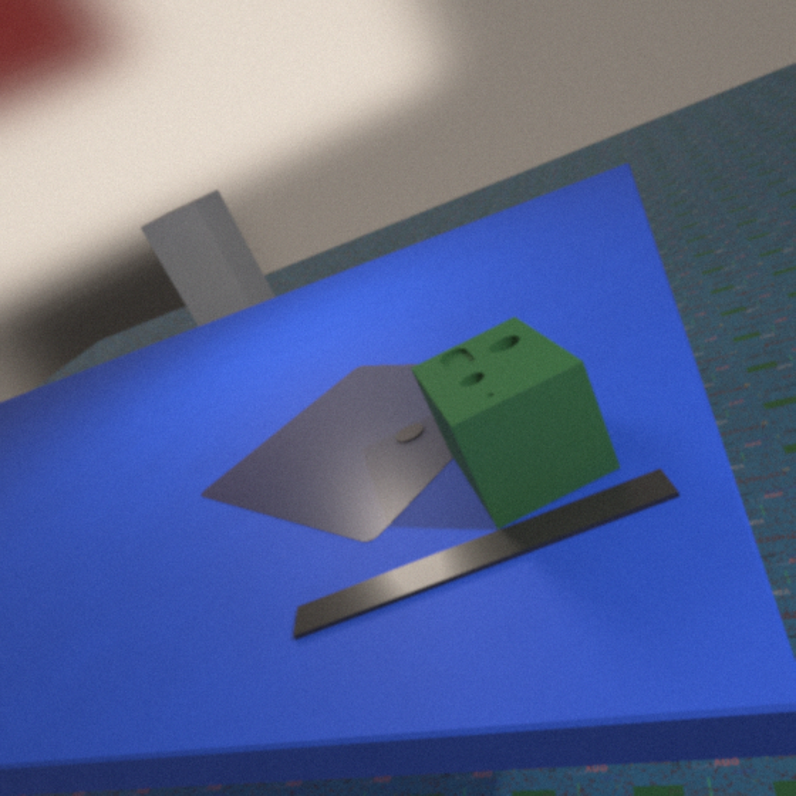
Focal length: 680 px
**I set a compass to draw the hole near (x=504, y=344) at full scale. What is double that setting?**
21mm.

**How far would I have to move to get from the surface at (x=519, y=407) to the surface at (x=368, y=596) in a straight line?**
141mm.

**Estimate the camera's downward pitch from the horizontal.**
23°.

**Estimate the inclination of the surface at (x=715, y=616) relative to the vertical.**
90°.

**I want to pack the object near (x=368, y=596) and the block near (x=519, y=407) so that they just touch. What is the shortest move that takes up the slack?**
5mm.

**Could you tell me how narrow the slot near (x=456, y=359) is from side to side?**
20mm.

